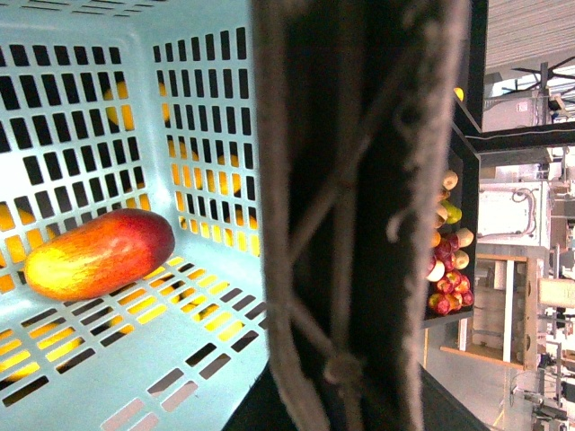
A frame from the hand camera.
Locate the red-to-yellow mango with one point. 100,254
